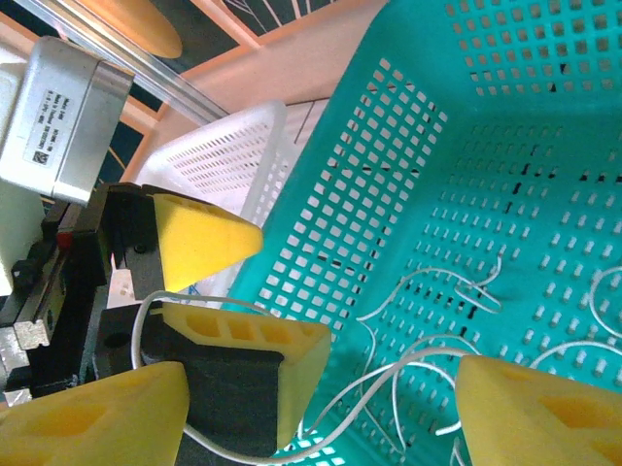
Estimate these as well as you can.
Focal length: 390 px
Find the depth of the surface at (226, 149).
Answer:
around 455 millimeters
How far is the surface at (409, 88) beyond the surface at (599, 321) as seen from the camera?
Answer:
around 96 millimeters
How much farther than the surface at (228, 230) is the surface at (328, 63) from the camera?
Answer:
around 204 millimeters
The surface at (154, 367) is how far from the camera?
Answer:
around 84 millimeters
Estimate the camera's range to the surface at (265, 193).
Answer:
around 314 millimeters
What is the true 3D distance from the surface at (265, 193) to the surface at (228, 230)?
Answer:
around 107 millimeters
